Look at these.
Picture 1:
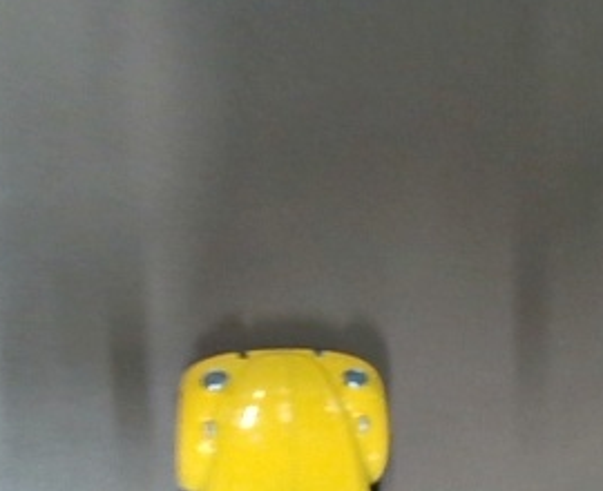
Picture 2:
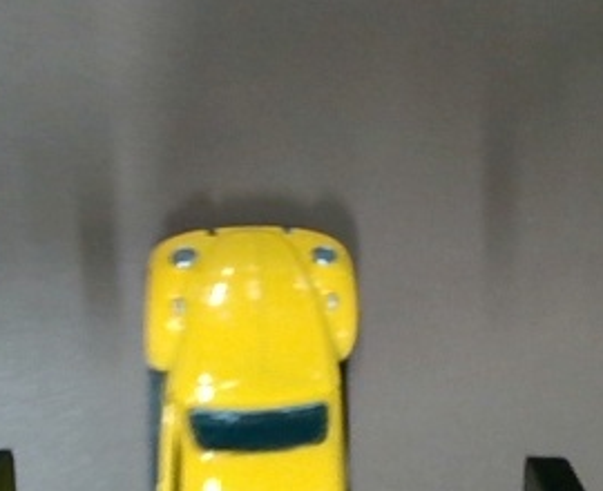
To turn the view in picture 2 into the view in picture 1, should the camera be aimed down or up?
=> Up
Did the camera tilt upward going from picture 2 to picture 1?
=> Yes
